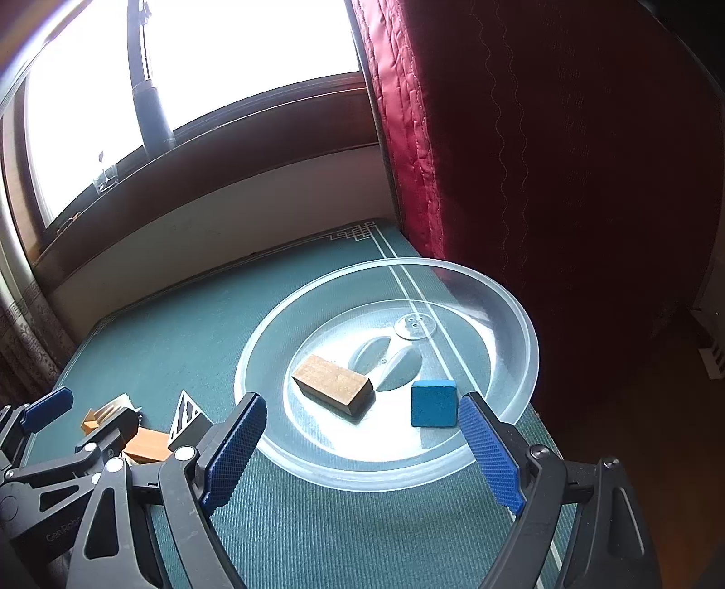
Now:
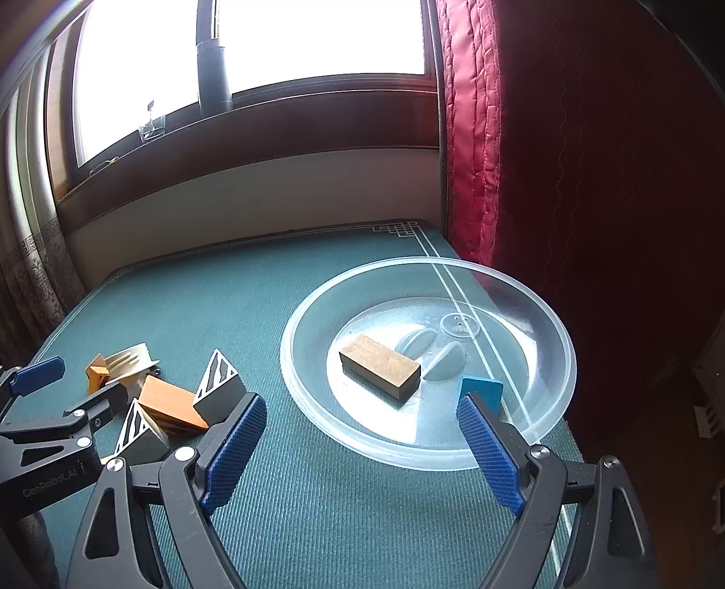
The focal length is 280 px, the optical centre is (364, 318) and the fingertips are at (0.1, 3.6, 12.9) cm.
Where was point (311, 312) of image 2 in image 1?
[265, 338]
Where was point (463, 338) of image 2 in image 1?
[418, 340]
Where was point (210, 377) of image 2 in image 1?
[178, 419]
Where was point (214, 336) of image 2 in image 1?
[187, 375]
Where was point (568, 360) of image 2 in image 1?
[528, 345]
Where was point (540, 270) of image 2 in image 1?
[499, 249]
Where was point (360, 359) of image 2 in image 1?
[310, 381]
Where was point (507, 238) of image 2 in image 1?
[455, 224]
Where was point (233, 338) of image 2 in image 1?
[202, 375]
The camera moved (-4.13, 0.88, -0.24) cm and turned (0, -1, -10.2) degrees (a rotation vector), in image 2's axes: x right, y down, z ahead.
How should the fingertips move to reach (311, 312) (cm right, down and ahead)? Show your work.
In image 1: (265, 338)
Lens distortion: too large to triangulate
Estimated depth ~ 24.1 cm
Right of the camera = (x - centre x) * depth / focal length = (311 - 364) * 24.1 / 280 = -4.6 cm
Down from the camera = (y - centre y) * depth / focal length = (312 - 318) * 24.1 / 280 = -0.5 cm
From the fingertips = (right, down, depth) - fingertips = (-4.6, -0.5, 24.1) - (0.1, 3.6, 12.9) = (-4.7, -4.1, 11.2) cm
Between the fingers? no
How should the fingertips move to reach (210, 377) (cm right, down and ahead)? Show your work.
In image 1: (178, 419)
Lens distortion: too large to triangulate
Estimated depth ~ 17.8 cm
Right of the camera ~ -11.3 cm
Down from the camera ~ 4.3 cm
From the fingertips = (right, down, depth) - fingertips = (-11.3, 4.3, 17.8) - (0.1, 3.6, 12.9) = (-11.4, 0.7, 4.9) cm
Between the fingers? no
